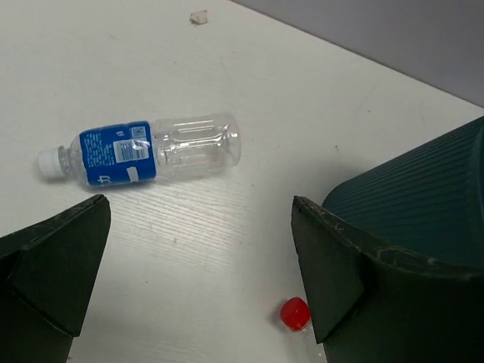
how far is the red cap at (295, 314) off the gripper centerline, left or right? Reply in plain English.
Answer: About 3.7 inches to the right.
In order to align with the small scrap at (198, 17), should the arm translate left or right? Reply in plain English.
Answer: Left, as far as I can tell.
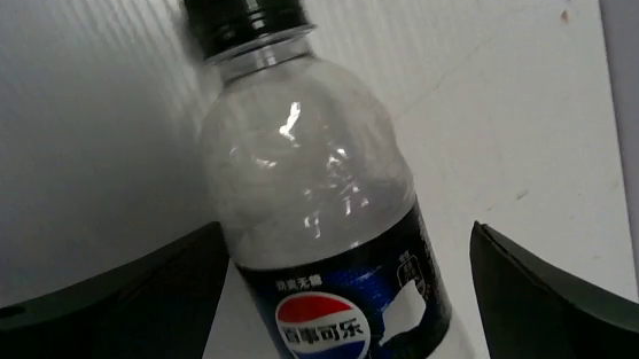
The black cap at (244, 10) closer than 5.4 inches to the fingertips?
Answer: Yes.
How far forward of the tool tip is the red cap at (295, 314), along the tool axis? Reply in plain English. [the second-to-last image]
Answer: 0.6 inches along the approach axis.
